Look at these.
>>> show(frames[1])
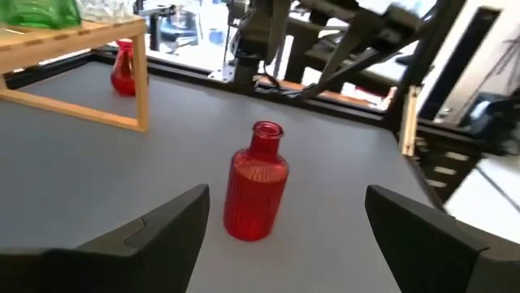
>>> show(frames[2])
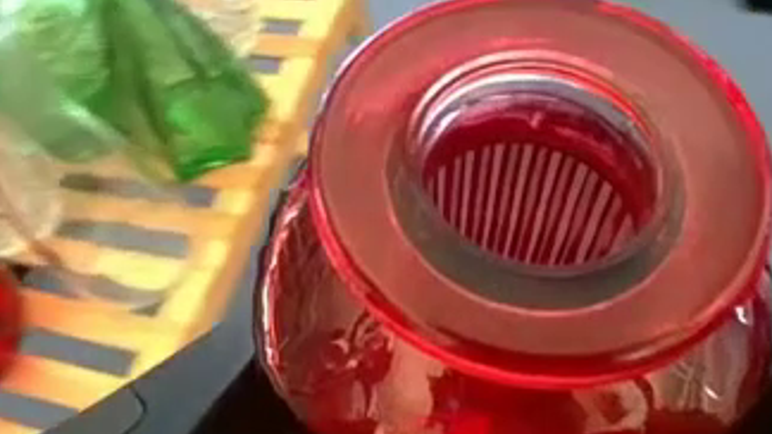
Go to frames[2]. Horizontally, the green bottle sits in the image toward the left.
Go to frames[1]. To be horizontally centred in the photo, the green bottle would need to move right.
